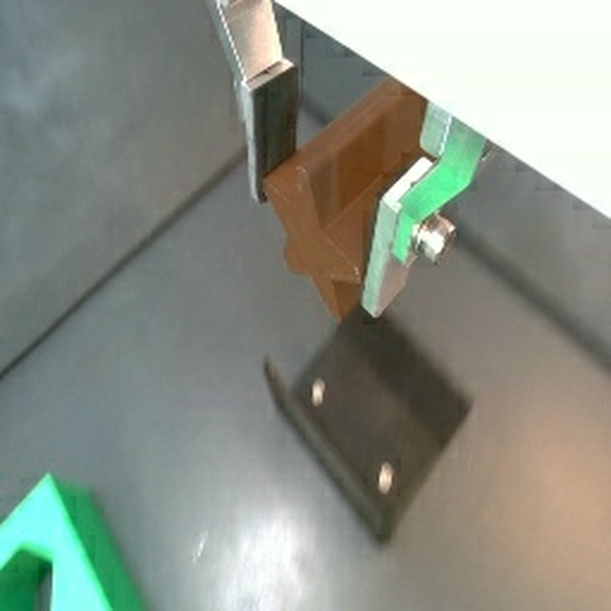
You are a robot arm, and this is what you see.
Input: how far away is point column 468, row 363 from the camera in this shot
Output: 33.1 centimetres
Input: From where this photo was taken, how far away is the fixture at column 371, row 418?
Output: 31.5 centimetres
Input: Tell which is farther away: point column 187, row 53 or point column 46, row 542.
Output: Point column 187, row 53
Input: What's the straight distance from the fixture at column 371, row 418 over to point column 187, row 53?
Output: 34.3 centimetres
